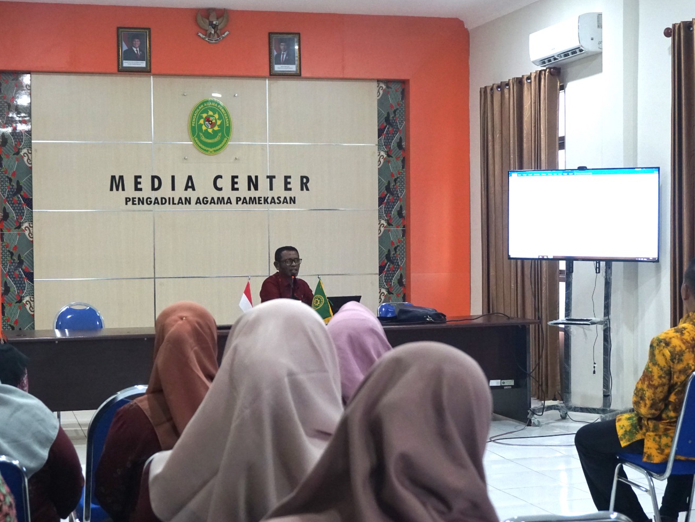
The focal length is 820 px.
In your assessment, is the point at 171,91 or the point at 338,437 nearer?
the point at 338,437

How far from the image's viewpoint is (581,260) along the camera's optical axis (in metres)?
6.07

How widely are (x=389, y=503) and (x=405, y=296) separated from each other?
685 cm

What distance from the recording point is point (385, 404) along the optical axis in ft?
3.78

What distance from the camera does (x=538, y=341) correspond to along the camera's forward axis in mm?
6873

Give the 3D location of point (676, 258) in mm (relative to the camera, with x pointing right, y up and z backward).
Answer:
(2208, 19, -5574)

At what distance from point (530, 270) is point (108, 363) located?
359 cm

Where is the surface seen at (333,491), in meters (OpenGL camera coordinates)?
(-0.02, -0.33, -1.18)

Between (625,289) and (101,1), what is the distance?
16.2ft

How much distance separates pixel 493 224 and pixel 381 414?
21.0ft

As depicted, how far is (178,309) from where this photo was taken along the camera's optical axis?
2.38m

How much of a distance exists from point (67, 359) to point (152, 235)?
8.31 feet

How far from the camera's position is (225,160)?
24.7ft

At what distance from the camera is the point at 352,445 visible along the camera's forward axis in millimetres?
1136

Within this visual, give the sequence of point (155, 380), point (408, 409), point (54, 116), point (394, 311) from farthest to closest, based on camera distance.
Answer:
point (54, 116) → point (394, 311) → point (155, 380) → point (408, 409)

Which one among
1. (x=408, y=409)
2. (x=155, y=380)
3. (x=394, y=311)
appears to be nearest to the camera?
(x=408, y=409)

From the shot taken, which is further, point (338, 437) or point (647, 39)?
point (647, 39)

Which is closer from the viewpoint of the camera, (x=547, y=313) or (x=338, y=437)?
(x=338, y=437)

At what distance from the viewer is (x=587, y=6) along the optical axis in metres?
6.45

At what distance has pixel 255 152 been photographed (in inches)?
298

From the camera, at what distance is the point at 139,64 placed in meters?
7.23

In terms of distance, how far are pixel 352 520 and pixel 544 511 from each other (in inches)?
123

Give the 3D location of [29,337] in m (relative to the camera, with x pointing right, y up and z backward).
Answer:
(-1.92, -0.46, -4.88)
